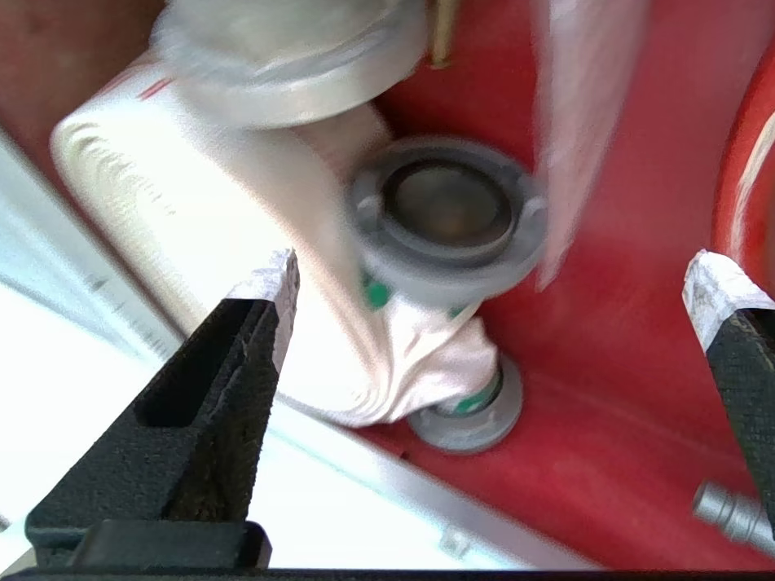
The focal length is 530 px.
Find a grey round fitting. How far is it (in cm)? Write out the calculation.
Location: (460, 433)
Opposite edges: (430, 444), (522, 384)
Size in pixels = √((522 − 430)² + (444 − 384)²) = 110 px
Actual size ≈ 9.8 cm
Distance = focal length × actual size ÷ size in pixels = 530 × 9.8 ÷ 110 = 47.2 cm
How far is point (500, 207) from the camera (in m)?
0.291
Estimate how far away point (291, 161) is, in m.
0.261
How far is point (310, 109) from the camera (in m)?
0.191
